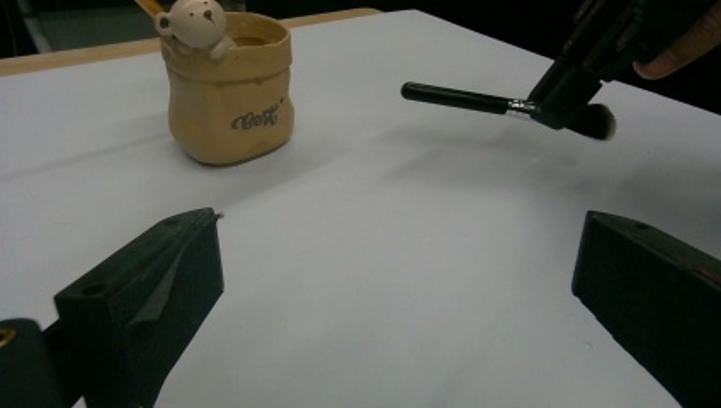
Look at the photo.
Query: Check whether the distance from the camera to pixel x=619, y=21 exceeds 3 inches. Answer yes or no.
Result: yes
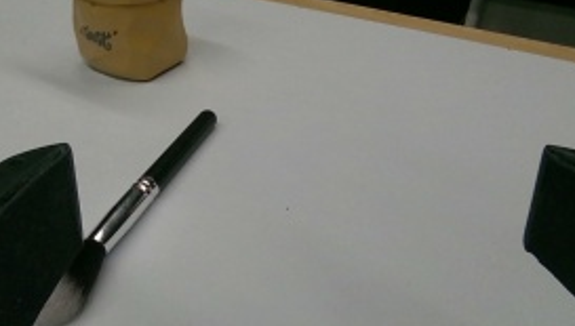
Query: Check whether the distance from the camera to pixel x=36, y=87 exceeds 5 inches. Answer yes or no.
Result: yes
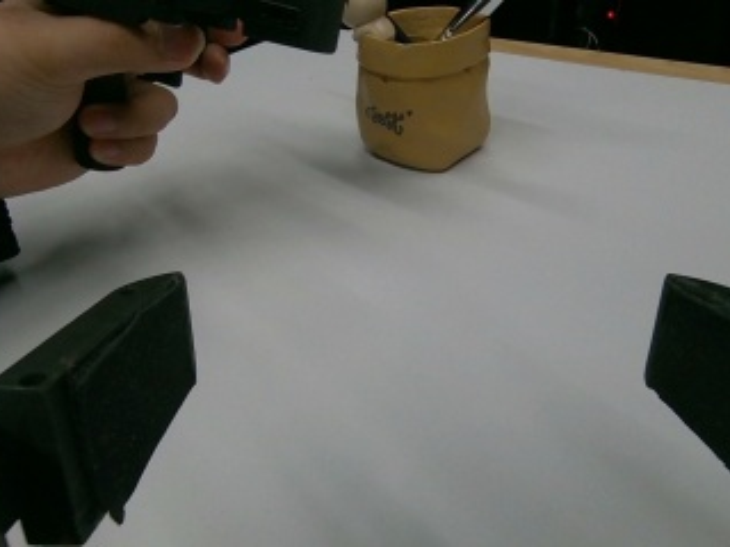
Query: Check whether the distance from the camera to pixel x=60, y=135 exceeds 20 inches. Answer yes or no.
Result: no
